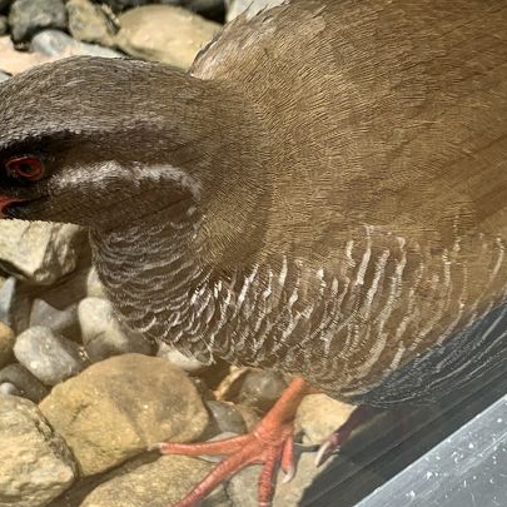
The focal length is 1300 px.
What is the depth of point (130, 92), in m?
0.544
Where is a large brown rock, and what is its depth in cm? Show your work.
Position in the image: (124, 409)
Edge pixels: (49, 422), (199, 397)
Size in pixels = sqrt((199 - 49)**2 + (422 - 397)**2) = 152 px
Real size ~ 8.1 cm
Depth = focal length * real size / size in pixels = 1300 * 8.1 / 152 = 69.3 cm
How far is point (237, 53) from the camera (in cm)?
64.1
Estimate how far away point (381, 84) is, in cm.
60.0
